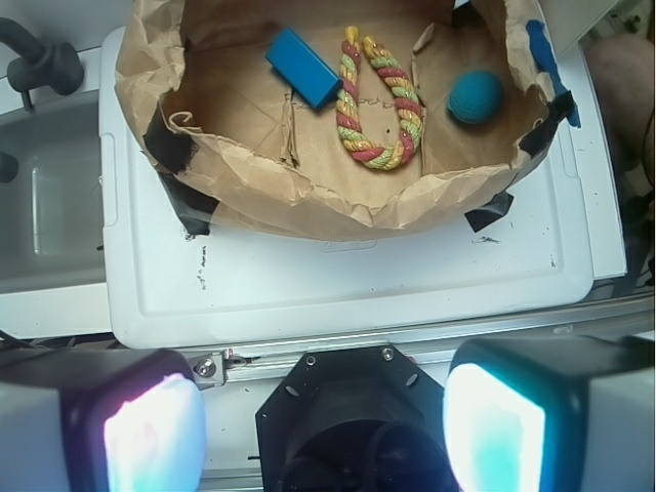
Measured across, the blue block comes to 3 cm.
The white lid has a depth from the camera of 27 cm.
The camera sees the blue block at a depth of 26 cm.
